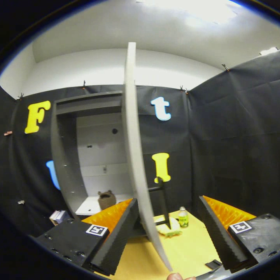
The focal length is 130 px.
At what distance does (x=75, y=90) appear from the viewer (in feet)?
3.201

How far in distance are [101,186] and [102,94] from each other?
0.609m

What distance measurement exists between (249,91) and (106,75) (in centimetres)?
122.0

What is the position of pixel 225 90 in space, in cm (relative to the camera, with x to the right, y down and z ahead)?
(62.8, -45.6, 74.6)

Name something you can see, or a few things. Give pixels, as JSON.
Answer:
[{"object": "brown shoe", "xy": [106, 199]}, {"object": "cabinet door", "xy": [134, 155]}]

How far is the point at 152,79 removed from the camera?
1193 mm

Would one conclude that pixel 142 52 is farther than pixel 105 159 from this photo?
Yes

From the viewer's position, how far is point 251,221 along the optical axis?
0.146ft

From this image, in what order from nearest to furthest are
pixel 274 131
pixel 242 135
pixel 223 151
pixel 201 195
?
pixel 274 131
pixel 242 135
pixel 223 151
pixel 201 195

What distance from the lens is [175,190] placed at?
1080mm

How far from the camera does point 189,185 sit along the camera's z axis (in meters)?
1.111

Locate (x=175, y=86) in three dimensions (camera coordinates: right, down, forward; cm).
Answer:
(35.4, -67.1, 123.1)

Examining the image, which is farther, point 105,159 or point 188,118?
point 188,118

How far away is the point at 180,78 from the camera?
4.164ft

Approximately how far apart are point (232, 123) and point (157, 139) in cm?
64.0

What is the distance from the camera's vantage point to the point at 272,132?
0.425 metres

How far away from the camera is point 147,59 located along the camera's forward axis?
4.039ft

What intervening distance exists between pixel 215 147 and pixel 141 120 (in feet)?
2.204
